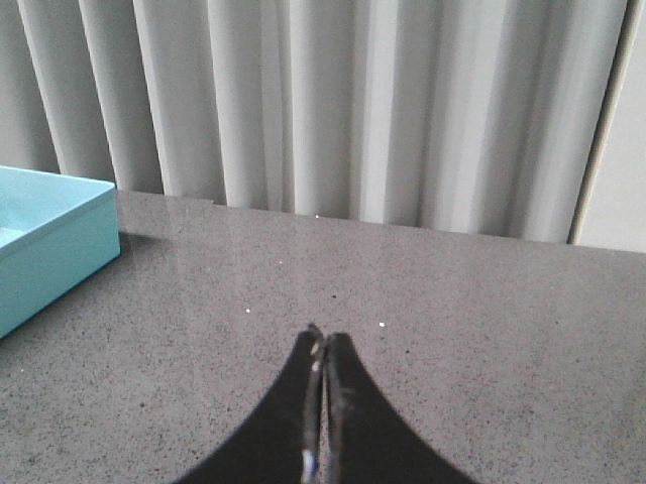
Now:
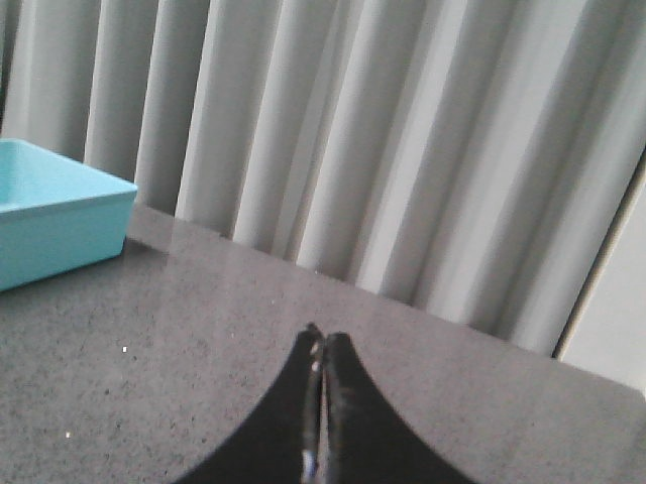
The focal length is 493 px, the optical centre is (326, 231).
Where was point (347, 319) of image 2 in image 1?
[357, 260]
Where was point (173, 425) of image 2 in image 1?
[211, 421]
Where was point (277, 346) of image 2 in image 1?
[293, 310]
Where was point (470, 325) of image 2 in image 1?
[480, 230]
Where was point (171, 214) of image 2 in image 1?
[160, 193]
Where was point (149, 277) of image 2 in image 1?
[155, 271]
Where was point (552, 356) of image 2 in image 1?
[568, 241]
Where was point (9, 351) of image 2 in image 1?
[41, 388]
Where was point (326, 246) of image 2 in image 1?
[320, 188]
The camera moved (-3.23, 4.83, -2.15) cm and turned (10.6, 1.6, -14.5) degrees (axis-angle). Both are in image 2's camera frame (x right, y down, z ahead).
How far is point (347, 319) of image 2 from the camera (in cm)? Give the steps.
Match in image 1: (357, 260)
Lens distortion: small
With the camera's turn undone = (357, 260) rotated by (-10.6, -1.6, 14.5) degrees = (324, 358)
Parallax in y = 358 − 319 = 39 px
Pixels from centre = 358 − 231 = 127 px
Depth = (focal length × move down − pixels from centre × move ahead) / parallax = (493 × 4.83 − 127 × (-2.15)) / 39 = (2381.19 − (-273.05)) / 39 = 2654.24 / 39 = 68.1 cm
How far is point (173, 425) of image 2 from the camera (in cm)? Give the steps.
Match in image 1: (211, 421)
Lens distortion: small
With the camera's turn undone = (211, 421) rotated by (-10.6, -1.6, 14.5) degrees = (125, 494)
Parallax in y = 494 − 425 = 69 px
Pixels from centre = 494 − 231 = 263 px
Depth = (focal length × move down − pixels from centre × move ahead) / parallax = (493 × 4.83 − 263 × (-2.15)) / 69 = (2381.19 − (-565.45)) / 69 = 2946.64 / 69 = 42.7 cm
